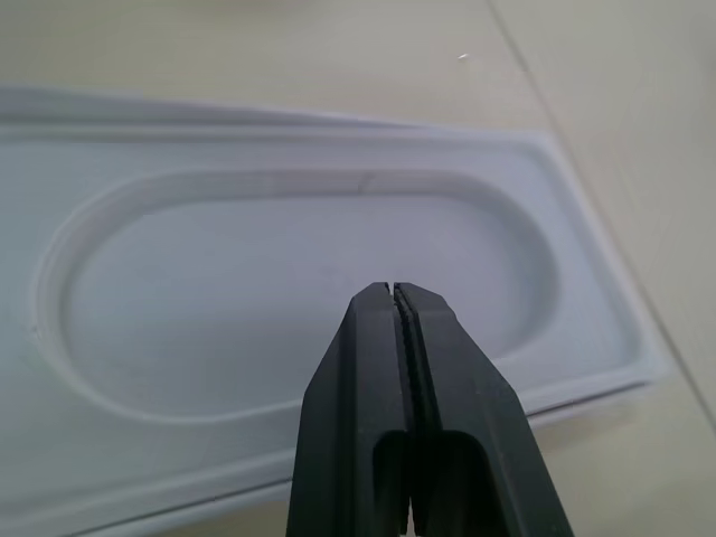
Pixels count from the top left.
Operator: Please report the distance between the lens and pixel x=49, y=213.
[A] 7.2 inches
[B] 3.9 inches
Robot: [B] 3.9 inches
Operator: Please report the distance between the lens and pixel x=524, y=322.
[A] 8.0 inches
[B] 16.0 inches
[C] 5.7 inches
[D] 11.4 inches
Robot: [C] 5.7 inches
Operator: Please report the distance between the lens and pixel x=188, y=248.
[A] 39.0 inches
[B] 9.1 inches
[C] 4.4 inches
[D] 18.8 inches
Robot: [C] 4.4 inches
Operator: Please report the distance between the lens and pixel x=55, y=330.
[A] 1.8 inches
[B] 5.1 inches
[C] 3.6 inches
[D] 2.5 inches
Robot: [C] 3.6 inches
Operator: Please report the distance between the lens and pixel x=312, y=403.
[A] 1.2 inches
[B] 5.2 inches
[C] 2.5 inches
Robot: [C] 2.5 inches
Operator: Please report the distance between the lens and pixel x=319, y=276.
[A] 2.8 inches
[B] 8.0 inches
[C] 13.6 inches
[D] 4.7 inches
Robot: [D] 4.7 inches
